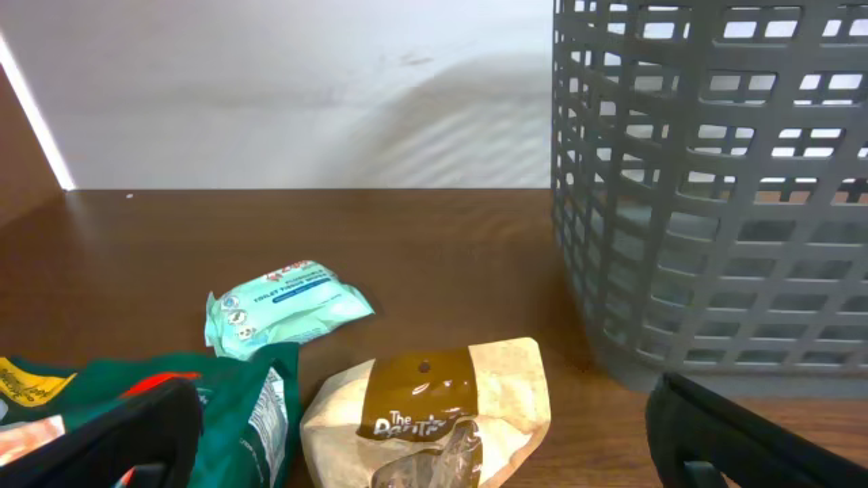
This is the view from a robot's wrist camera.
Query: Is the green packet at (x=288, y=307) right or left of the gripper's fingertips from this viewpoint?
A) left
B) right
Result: A
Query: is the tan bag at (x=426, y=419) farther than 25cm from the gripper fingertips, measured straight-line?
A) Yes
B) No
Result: B
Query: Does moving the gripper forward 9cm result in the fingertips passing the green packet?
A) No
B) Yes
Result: A
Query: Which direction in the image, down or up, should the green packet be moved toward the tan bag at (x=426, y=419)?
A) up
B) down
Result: B
